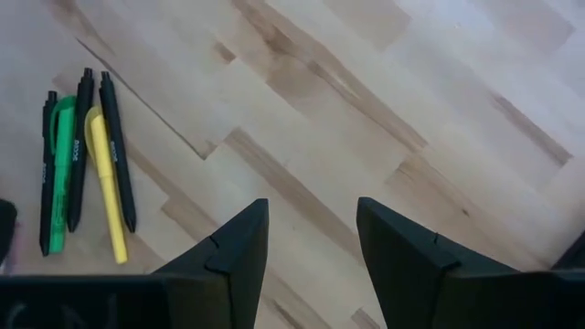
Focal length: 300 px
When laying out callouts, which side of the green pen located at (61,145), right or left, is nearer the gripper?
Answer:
right
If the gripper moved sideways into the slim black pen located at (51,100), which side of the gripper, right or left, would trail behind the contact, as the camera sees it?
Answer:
right
